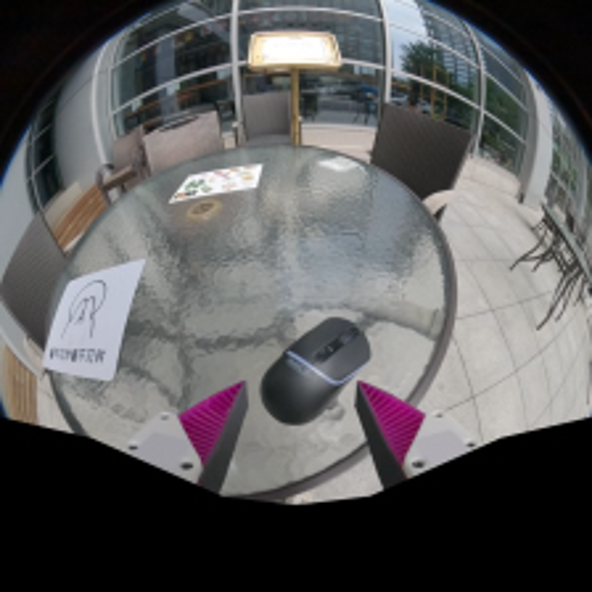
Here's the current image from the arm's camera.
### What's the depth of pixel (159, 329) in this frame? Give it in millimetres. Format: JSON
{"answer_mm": 249}

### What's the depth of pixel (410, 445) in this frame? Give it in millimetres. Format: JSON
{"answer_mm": 73}

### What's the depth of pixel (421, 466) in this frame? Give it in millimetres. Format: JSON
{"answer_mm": 57}

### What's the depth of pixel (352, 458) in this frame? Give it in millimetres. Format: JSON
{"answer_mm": 158}

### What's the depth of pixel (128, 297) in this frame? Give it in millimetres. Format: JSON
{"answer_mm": 279}

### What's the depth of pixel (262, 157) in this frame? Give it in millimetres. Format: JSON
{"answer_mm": 582}

